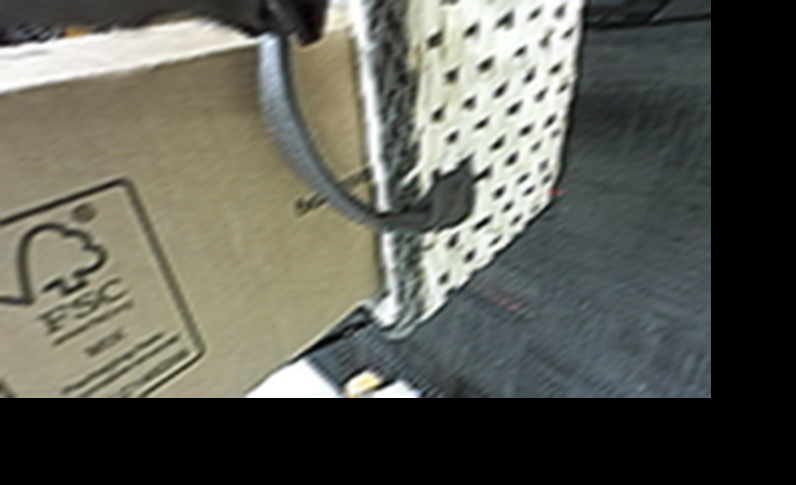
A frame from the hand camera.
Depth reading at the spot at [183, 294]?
14.8 centimeters or so.
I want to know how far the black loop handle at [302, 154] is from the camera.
The black loop handle at [302, 154] sits about 13.9 centimeters away.
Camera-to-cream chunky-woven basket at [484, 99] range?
It's roughly 20.5 centimeters from the lens.
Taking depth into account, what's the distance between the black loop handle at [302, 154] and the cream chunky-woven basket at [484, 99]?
My estimate is 11.6 centimeters.
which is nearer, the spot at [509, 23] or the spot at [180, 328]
Going with the spot at [180, 328].
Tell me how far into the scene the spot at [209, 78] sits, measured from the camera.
I'd estimate 13.9 centimeters.
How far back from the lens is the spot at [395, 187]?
Around 18.6 centimeters.
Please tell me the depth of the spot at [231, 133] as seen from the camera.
The depth is 14.9 centimeters.
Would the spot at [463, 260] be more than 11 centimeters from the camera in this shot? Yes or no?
yes
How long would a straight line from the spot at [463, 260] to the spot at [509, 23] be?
Just about 14.1 centimeters.
